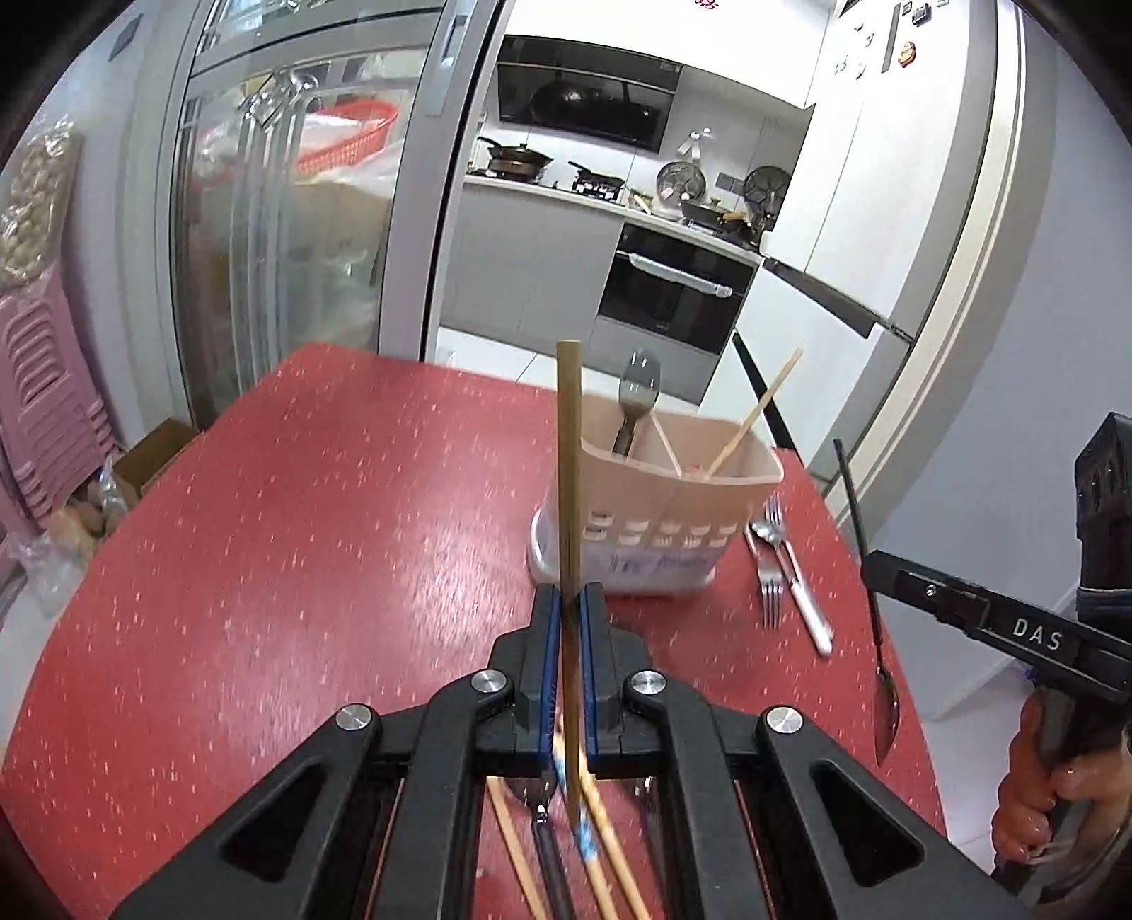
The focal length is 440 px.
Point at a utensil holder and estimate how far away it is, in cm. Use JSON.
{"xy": [658, 522], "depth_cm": 28.5}
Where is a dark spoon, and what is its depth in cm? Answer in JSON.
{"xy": [886, 700], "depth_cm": 29.6}
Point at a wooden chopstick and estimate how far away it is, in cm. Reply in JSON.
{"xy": [567, 352], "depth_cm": 9.3}
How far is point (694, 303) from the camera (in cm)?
176.3
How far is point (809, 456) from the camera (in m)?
0.651
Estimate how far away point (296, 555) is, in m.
0.284
